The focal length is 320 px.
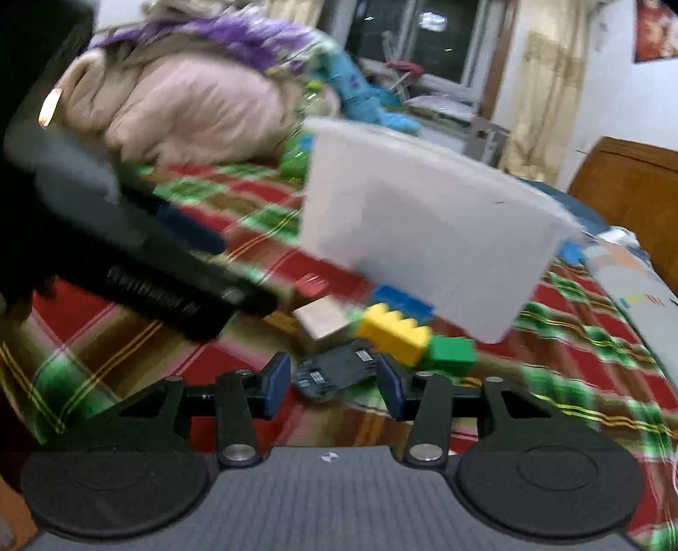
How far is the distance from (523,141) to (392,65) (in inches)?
48.06

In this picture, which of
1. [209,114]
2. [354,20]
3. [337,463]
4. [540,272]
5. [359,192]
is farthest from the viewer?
[354,20]

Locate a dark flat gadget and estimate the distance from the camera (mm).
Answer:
(337,373), 194 mm

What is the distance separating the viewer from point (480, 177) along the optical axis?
22.1 cm

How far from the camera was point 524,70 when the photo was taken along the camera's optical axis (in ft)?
4.981

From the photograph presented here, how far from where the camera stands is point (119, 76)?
445 mm

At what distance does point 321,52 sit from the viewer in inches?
22.23

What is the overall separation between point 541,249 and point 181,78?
1.989 ft

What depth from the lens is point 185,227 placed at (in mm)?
179

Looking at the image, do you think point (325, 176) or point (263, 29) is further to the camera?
point (263, 29)

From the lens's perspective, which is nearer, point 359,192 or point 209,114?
point 359,192

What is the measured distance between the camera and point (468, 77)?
7.274ft

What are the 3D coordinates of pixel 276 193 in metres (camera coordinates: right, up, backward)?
(-0.098, 0.130, -0.484)

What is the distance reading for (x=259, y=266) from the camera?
28.5 centimetres

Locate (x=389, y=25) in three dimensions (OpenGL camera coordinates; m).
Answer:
(0.465, 2.269, -2.205)

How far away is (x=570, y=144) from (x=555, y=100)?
0.318 metres

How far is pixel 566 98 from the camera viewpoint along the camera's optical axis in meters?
1.518

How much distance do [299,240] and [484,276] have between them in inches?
7.56
